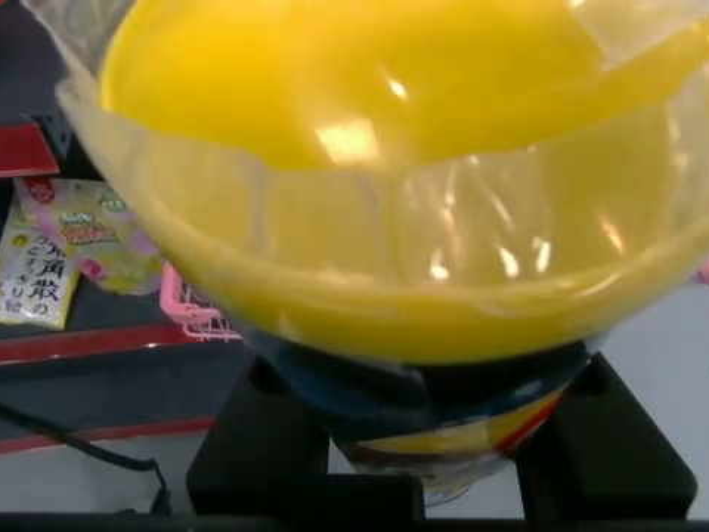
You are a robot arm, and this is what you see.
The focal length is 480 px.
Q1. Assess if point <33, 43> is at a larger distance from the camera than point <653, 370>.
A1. No

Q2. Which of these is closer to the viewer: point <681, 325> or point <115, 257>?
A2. Point <115, 257>

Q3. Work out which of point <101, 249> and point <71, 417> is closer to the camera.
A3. Point <101, 249>

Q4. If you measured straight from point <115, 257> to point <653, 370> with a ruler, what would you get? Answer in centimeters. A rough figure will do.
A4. Around 133 centimetres

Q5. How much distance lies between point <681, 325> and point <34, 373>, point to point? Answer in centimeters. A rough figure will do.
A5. Around 168 centimetres

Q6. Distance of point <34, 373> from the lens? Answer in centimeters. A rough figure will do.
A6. Around 112 centimetres

